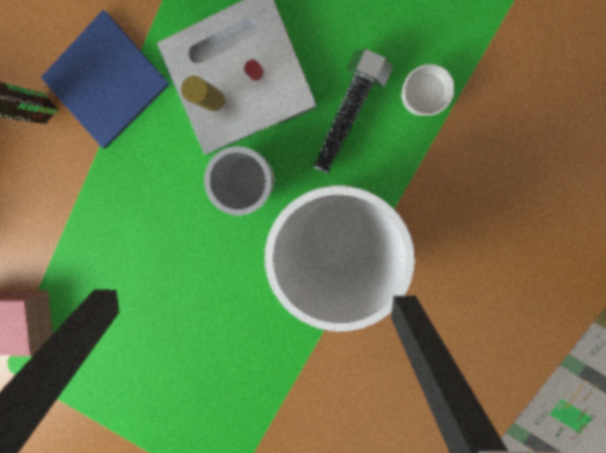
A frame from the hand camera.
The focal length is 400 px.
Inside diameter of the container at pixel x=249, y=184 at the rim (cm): 3.9
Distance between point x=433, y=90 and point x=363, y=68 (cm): 5.5
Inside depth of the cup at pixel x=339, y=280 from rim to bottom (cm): 7.6
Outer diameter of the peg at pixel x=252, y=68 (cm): 1.2
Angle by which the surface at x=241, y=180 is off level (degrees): 0
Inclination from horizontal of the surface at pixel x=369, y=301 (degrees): 86
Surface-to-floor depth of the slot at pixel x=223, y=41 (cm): 1.1
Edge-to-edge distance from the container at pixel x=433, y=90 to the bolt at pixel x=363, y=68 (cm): 1.2
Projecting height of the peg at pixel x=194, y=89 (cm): 4.0
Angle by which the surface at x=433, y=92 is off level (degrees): 0
